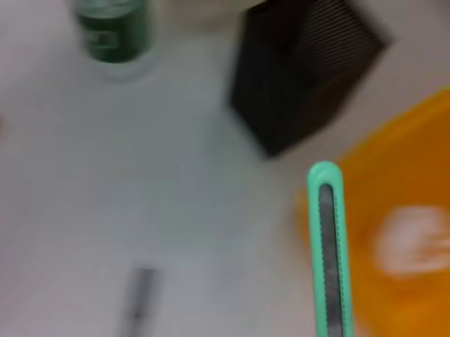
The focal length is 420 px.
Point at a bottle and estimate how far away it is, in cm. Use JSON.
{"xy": [116, 31], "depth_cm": 31.9}
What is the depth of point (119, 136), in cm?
35.9
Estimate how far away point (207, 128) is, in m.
0.37
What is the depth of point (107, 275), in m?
0.32
